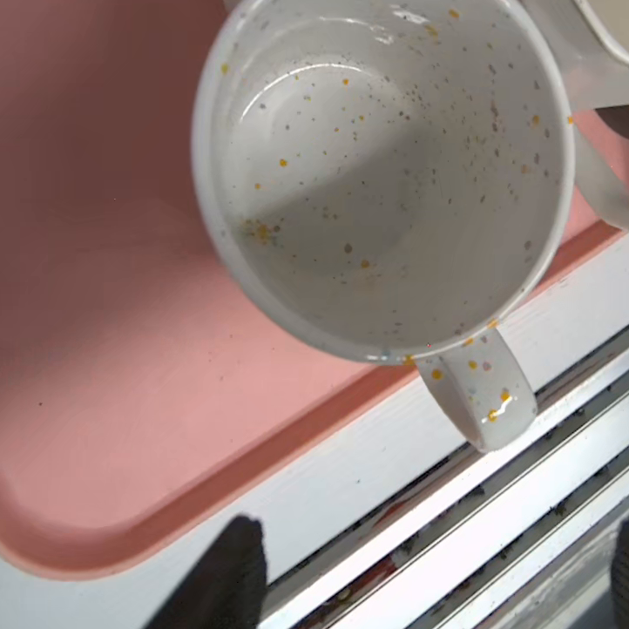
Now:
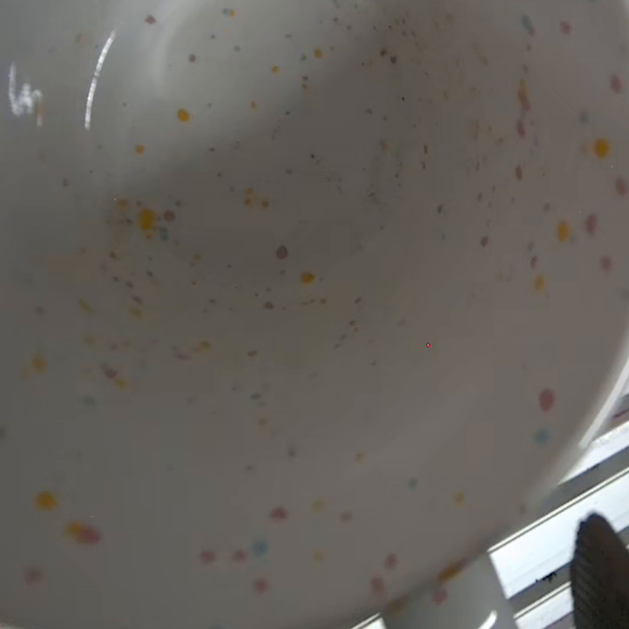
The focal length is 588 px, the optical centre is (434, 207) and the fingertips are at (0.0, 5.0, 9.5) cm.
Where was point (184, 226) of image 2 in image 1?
[286, 235]
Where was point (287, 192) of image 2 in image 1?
[349, 207]
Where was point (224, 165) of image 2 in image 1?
[309, 193]
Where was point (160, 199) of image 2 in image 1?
[271, 218]
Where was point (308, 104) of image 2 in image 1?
[358, 150]
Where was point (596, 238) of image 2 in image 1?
[540, 164]
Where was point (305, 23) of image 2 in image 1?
[352, 100]
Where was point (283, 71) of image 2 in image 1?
[341, 131]
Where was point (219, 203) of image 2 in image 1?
[307, 218]
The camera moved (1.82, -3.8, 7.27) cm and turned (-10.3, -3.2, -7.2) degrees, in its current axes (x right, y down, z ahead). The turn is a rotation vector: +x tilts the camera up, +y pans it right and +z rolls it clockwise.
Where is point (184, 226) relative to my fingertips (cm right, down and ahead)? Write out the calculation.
In image 1: (286, 235)
Lens distortion: small
With the camera's turn undone = (286, 235) rotated by (10.3, 3.2, 7.2) degrees = (323, 113)
Parallax in x = 323 - 184 = 139 px
Pixels from centre = 323 - 434 = -111 px
Depth = (focal length × move right - pixels from centre × move ahead) / parallax = (588 × 1.82 - (-111) × 7.27) / 139 = (1070.16 - (-806.97)) / 139 = 1877.13 / 139 = 13.5 cm
Right of the camera = (x - centre x) × depth / focal length = (184 - 434) × 13.5 / 588 = -5.7 cm
Down from the camera = (y - centre y) × depth / focal length = (226 - 207) × 13.5 / 588 = 0.4 cm
From the fingertips = (right, down, depth) - fingertips = (-5.7, 0.4, 13.5) - (0.0, 5.0, 9.5) = (-5.7, -4.6, 4.0) cm
Is that point where the fingertips would close? no
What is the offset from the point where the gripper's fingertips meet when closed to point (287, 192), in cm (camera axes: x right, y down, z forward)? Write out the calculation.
In image 1: (349, 207)
Lens distortion: small
With the camera's turn undone = (349, 207) rotated by (10.3, 3.2, 7.2) degrees = (388, 92)
Parallax in x = 388 - 287 = 101 px
Pixels from centre = 388 - 434 = -46 px
Depth = (focal length × move right - pixels from centre × move ahead) / parallax = (588 × 1.82 - (-46) × 7.27) / 101 = (1070.16 - (-334.42)) / 101 = 1404.58 / 101 = 13.9 cm
Right of the camera = (x - centre x) × depth / focal length = (287 - 434) × 13.9 / 588 = -3.5 cm
Down from the camera = (y - centre y) × depth / focal length = (192 - 207) × 13.9 / 588 = -0.4 cm
From the fingertips = (right, down, depth) - fingertips = (-3.5, -0.4, 13.9) - (0.0, 5.0, 9.5) = (-3.5, -5.4, 4.4) cm
Is that point where the fingertips would close? no
